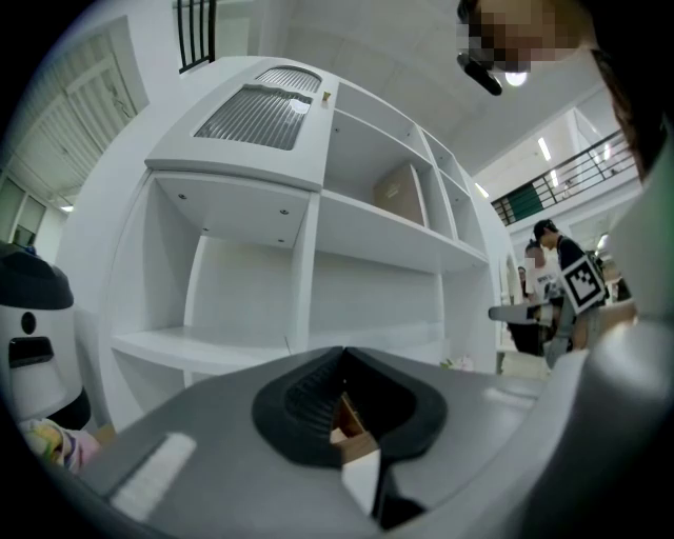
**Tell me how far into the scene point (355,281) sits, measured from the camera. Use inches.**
It's about 21.8 in away.

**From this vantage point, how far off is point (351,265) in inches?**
It's about 22.0 in away.

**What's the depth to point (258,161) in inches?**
7.7 in from the camera.

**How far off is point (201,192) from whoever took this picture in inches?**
Somewhere near 7.6 in.

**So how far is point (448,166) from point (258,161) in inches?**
approx 38.6 in

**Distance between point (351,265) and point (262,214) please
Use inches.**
Looks like 14.0 in.

